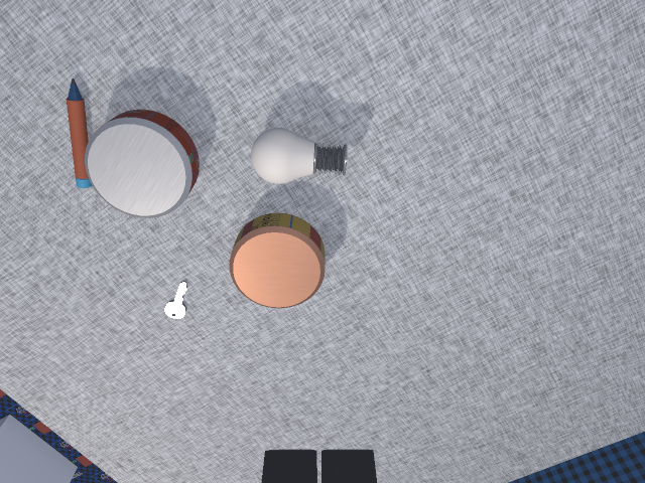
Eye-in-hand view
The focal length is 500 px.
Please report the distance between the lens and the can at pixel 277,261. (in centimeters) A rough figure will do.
43 cm.
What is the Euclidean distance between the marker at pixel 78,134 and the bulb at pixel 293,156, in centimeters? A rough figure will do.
18 cm.
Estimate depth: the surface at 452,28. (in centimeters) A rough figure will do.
38 cm.
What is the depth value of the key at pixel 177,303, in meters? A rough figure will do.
0.49 m.
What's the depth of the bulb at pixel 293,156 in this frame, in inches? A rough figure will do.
15 in.
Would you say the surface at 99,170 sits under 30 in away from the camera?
Yes.
